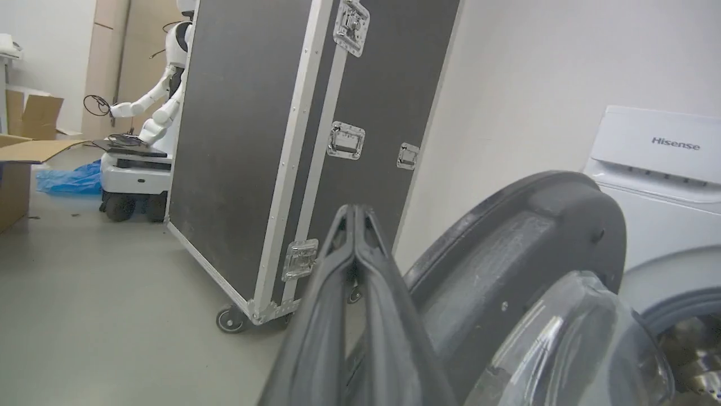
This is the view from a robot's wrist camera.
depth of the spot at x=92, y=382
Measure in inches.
25.0in
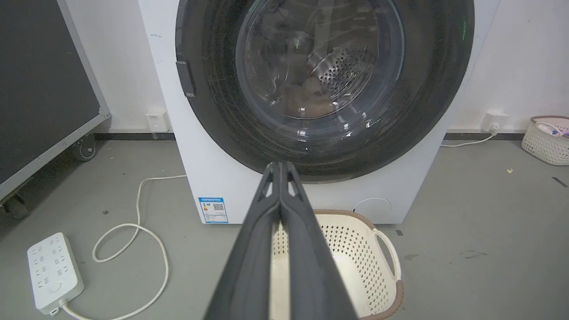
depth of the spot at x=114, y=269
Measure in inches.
22.4in
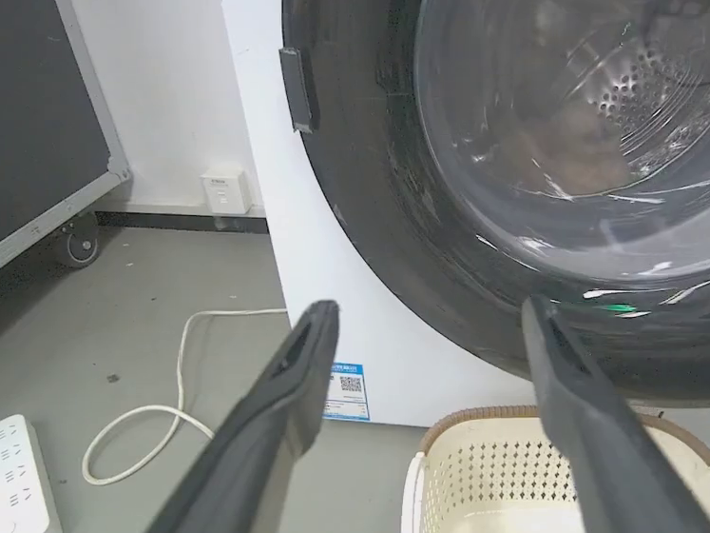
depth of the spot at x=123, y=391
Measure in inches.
31.5in
